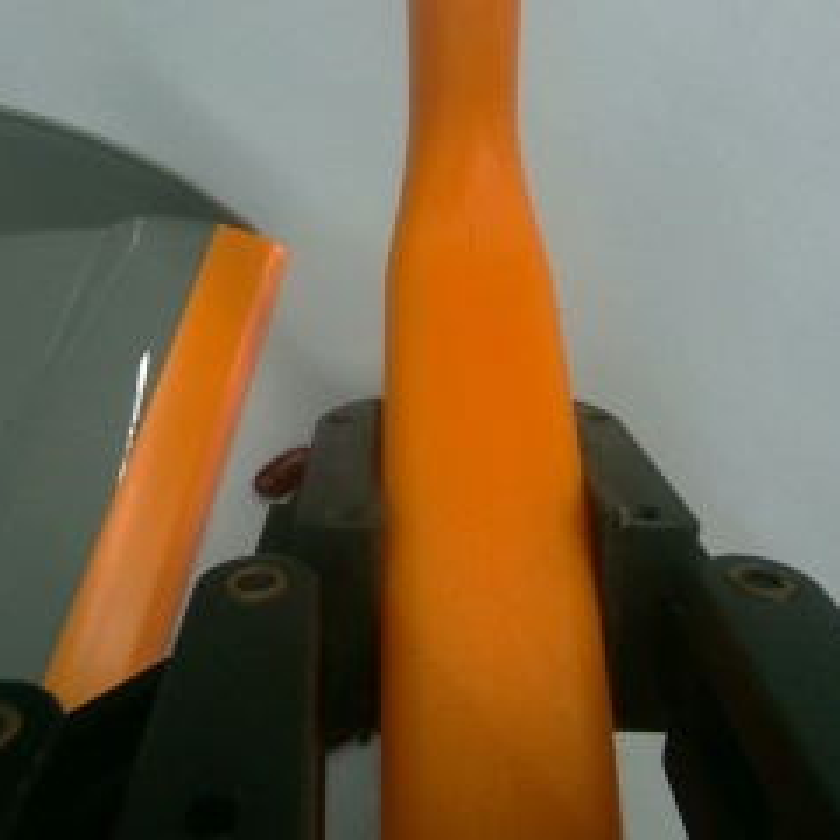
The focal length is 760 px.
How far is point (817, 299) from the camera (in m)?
0.18
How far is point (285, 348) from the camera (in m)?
0.17
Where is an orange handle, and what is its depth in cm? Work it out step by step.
Pixel: (477, 351)
Edges: (383, 420), (575, 420)
Size in the image = 575 - 383 = 192 px
True size: about 2.3 cm
Depth = focal length * true size / size in the image = 760 * 2.3 / 192 = 9.1 cm
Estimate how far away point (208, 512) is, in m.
0.15
